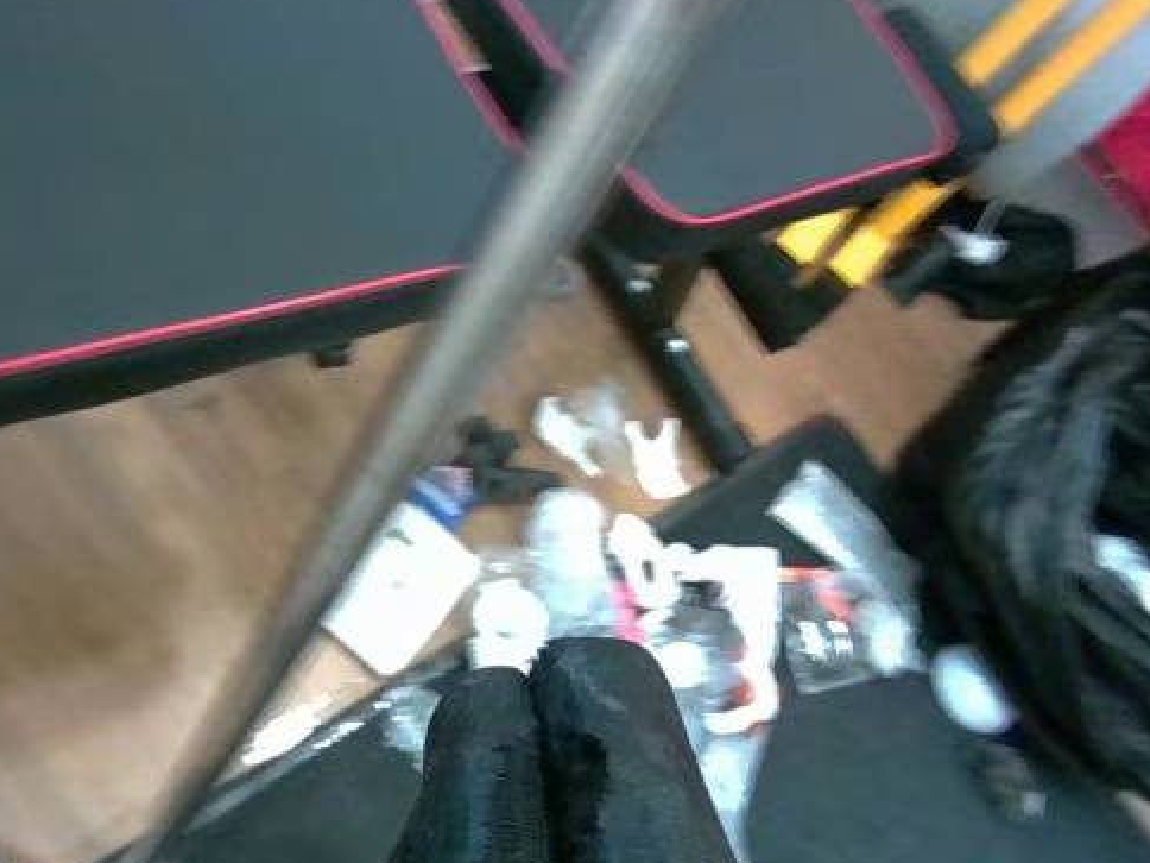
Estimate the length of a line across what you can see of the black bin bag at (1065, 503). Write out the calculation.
Actual span ≈ 49.7 cm
Edge pixels: (1065, 293), (1065, 750)
Apparent span = 750 − 293 = 457 px
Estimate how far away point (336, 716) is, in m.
0.738
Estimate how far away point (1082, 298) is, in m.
1.015
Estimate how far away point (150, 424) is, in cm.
78.4
